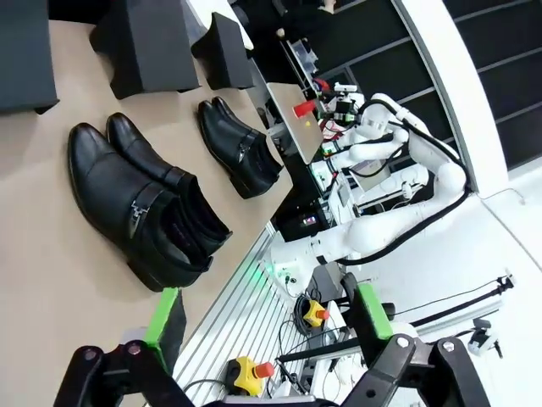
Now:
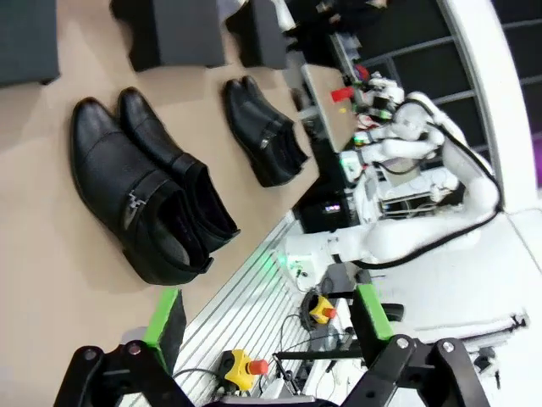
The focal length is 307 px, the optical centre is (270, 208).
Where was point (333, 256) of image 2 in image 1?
[317, 258]
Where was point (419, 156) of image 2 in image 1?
[386, 155]
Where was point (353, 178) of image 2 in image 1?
[326, 187]
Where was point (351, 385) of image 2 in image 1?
[354, 384]
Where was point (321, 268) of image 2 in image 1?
[308, 271]
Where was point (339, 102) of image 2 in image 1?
[302, 116]
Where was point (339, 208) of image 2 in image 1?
[316, 219]
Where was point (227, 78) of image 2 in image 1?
[199, 100]
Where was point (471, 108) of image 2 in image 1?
[434, 104]
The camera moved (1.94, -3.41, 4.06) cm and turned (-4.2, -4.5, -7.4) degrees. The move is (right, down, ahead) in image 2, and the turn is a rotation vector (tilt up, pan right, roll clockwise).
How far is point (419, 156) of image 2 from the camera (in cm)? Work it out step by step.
Match in image 1: (386, 155)
Lens distortion: too large to triangulate
Estimated depth ≈ 172.5 cm
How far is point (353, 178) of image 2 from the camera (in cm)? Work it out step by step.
Match in image 1: (326, 187)
Lens distortion: small
Corrected for the turn = (326, 187) rotated by (4.2, 4.5, 7.4) degrees = (356, 173)
Parallax in y = 173 − 178 = -5 px, too small to triangulate
Estimated depth ≈ 206.2 cm
